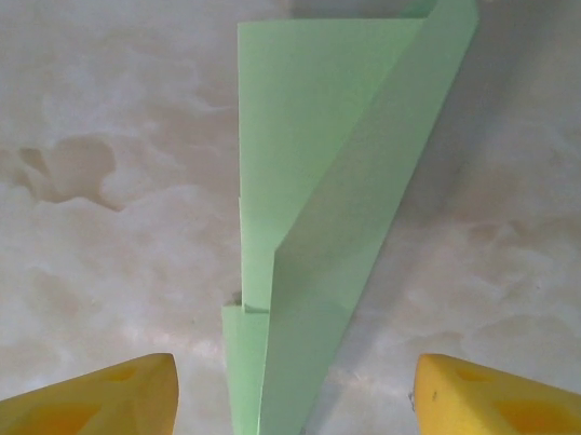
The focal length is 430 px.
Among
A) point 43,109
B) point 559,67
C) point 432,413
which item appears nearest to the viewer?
point 432,413

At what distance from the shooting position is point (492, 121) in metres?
0.138

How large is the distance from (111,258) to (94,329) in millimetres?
32

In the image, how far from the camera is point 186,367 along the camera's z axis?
16.9 centimetres

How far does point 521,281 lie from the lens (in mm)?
145

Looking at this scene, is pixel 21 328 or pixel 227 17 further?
pixel 21 328

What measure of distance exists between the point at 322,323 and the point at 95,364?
0.336 feet

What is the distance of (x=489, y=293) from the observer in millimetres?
147

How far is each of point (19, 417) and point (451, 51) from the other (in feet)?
0.452

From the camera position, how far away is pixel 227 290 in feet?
0.530

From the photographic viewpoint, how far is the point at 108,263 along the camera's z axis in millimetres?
167

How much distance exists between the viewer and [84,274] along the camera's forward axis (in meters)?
0.169

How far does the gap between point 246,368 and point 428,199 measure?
0.306 ft

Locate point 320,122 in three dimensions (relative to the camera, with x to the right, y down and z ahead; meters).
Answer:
(0.010, -0.033, 0.146)

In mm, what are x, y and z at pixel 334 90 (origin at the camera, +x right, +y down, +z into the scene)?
(15, -43, 144)

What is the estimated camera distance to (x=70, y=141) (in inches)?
6.35

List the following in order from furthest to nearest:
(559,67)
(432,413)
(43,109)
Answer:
(43,109), (559,67), (432,413)

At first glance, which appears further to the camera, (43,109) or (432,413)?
(43,109)

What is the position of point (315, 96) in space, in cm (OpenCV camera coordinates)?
(0.9, -4.1, 14.5)

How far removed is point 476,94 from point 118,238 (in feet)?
0.457

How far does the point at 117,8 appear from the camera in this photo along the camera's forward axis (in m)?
0.151

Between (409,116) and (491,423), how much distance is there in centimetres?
8.8

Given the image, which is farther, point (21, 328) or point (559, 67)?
point (21, 328)
